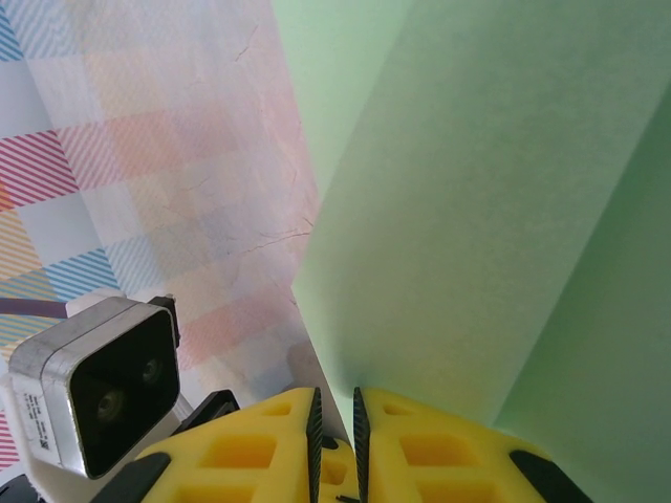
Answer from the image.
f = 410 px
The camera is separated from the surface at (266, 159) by 12.3cm.
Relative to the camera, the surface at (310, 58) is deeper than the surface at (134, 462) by 3.0cm.
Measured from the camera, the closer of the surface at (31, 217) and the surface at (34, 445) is the surface at (34, 445).
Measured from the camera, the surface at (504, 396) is 7.9cm away.
